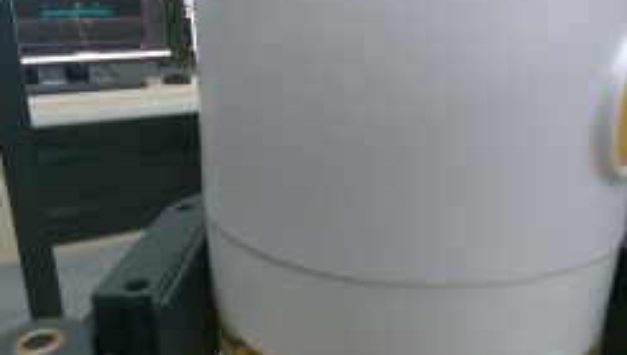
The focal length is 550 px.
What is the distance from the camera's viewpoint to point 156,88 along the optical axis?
173.1 cm

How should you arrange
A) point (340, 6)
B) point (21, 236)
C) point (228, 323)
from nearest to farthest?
point (340, 6), point (228, 323), point (21, 236)

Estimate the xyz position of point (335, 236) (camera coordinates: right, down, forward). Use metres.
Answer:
(0.002, 0.006, 0.059)

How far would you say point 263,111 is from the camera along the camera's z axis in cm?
6.0

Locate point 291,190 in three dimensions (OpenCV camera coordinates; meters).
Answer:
(-0.002, 0.001, 0.060)

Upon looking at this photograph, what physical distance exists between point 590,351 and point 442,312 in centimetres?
2.6

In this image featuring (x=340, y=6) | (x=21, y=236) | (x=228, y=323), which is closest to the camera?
(x=340, y=6)

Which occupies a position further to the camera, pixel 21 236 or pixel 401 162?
pixel 21 236

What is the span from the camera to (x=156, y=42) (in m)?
2.004

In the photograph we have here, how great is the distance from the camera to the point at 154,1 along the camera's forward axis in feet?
6.435

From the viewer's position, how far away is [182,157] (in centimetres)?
28.6

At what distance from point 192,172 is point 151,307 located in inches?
8.92

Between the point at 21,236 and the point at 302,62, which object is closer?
the point at 302,62

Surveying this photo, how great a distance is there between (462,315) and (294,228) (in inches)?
0.81

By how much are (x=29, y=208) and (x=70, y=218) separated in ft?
0.085

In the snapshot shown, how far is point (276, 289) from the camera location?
66 mm

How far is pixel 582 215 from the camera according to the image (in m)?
0.060

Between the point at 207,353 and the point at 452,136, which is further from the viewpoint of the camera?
the point at 207,353

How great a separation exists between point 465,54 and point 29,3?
1.911m

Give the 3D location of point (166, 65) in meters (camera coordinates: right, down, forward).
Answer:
(-0.523, -0.403, 2.034)

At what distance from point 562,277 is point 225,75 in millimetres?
45

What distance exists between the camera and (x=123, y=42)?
6.199 ft

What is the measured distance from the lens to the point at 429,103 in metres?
0.053
